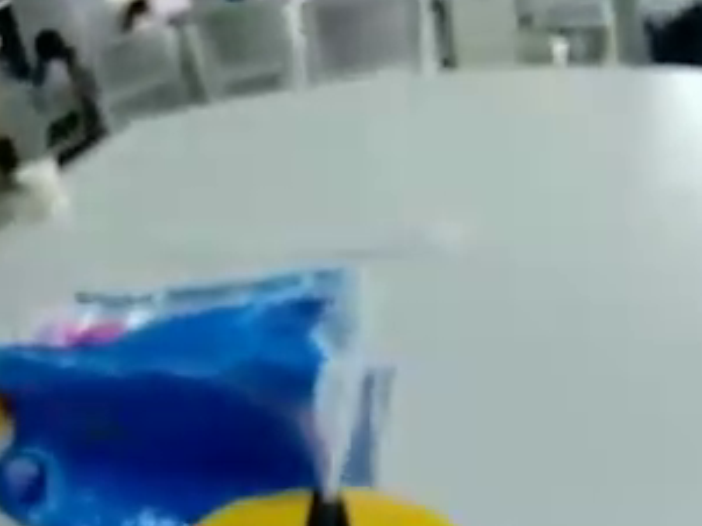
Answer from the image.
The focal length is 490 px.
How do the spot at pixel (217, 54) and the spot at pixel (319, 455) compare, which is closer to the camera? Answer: The spot at pixel (319, 455).
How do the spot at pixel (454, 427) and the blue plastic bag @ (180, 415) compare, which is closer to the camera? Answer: The blue plastic bag @ (180, 415).
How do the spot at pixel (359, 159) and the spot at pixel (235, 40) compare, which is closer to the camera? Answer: The spot at pixel (359, 159).
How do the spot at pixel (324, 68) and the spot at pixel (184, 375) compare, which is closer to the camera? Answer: The spot at pixel (184, 375).
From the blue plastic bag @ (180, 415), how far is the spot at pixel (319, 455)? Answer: 40 millimetres.
